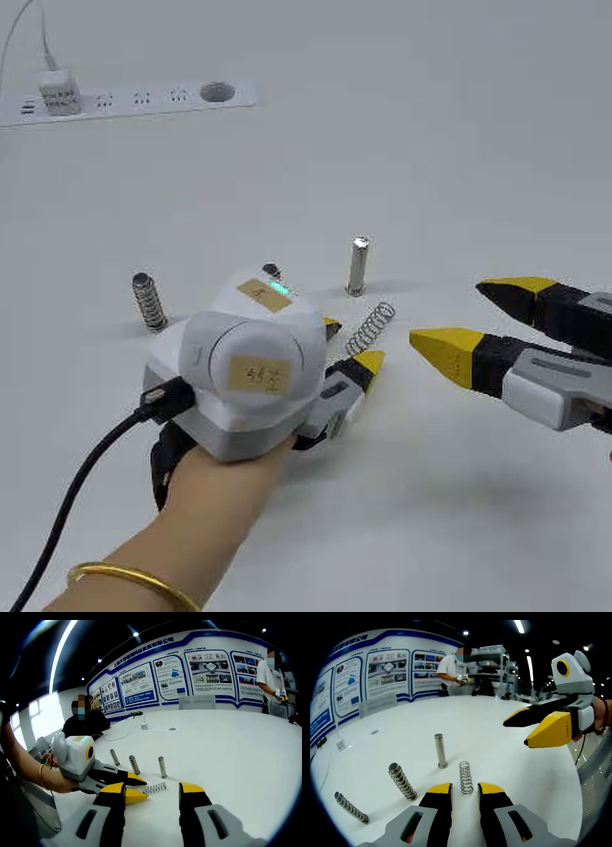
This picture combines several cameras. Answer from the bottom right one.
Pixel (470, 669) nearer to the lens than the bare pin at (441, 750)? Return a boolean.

False

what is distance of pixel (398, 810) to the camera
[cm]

8.0

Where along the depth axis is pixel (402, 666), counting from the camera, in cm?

138.8

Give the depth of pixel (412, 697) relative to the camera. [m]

1.881

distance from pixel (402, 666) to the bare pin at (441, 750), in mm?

2241

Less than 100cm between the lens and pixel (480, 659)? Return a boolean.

False

